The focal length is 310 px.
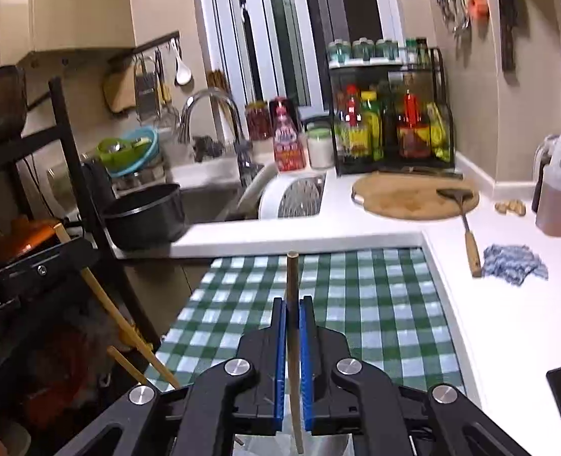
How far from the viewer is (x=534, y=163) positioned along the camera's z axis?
509 mm

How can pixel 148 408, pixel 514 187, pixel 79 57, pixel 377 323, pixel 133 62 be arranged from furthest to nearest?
pixel 133 62
pixel 79 57
pixel 514 187
pixel 377 323
pixel 148 408

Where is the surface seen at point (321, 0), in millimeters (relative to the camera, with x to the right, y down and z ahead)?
(150, -884, 951)

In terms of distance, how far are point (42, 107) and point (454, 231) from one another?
134.0cm

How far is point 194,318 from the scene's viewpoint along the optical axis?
0.55 meters

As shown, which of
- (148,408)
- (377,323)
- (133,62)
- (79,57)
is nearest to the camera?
(148,408)

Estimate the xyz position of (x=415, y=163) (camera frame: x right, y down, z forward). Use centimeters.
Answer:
(43.2, -21.0, 91.1)

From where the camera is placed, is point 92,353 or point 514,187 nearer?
point 514,187

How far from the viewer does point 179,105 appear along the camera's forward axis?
1153 mm

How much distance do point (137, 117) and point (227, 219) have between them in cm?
73.9

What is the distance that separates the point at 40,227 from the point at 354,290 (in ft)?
2.50

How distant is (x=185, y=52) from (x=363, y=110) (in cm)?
73.7

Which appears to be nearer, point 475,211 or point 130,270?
point 475,211

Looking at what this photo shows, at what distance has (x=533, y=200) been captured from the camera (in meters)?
0.57

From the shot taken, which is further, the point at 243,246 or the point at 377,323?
the point at 243,246

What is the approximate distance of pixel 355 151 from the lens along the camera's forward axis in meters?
0.95

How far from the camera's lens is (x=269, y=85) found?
116.5cm

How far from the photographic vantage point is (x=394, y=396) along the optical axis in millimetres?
65

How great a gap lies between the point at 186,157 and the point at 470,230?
110.2 centimetres

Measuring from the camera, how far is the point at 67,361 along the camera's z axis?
0.64 meters

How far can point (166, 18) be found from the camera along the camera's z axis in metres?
0.99

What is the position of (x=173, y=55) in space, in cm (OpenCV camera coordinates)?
(-43.8, -70.1, 105.9)

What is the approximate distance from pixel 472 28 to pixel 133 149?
1162 millimetres
